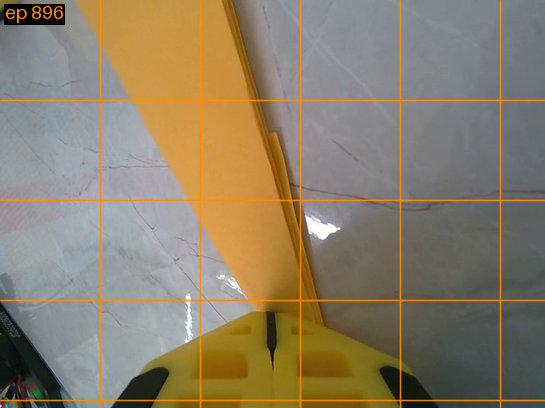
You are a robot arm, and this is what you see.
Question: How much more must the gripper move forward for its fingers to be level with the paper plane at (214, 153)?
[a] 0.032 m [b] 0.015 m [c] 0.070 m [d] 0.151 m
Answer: [b] 0.015 m

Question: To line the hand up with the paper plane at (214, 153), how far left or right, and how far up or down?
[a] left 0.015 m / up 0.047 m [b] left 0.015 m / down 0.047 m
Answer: [a] left 0.015 m / up 0.047 m

